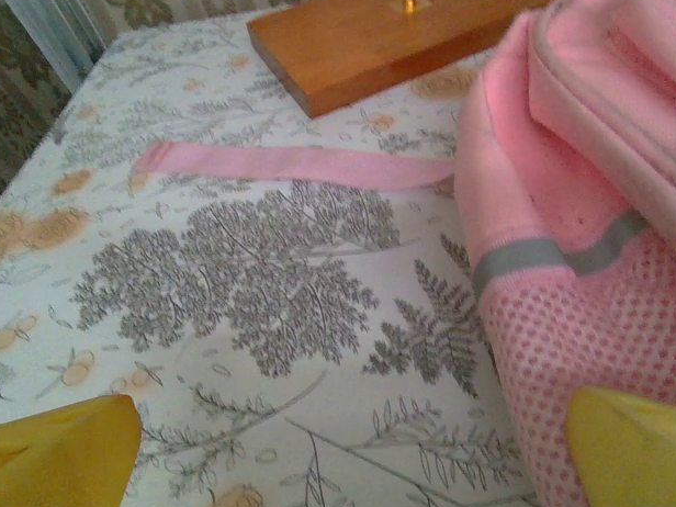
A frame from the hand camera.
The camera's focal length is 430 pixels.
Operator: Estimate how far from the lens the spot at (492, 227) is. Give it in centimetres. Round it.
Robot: It's about 13 centimetres away.
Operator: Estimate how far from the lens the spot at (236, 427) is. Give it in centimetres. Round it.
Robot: It's about 15 centimetres away.
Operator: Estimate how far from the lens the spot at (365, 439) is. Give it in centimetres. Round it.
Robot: It's about 14 centimetres away.
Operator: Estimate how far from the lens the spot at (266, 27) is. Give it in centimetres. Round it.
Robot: It's about 31 centimetres away.
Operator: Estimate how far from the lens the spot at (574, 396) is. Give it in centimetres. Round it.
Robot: It's about 9 centimetres away.
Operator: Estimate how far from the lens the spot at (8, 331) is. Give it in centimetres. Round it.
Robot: It's about 19 centimetres away.
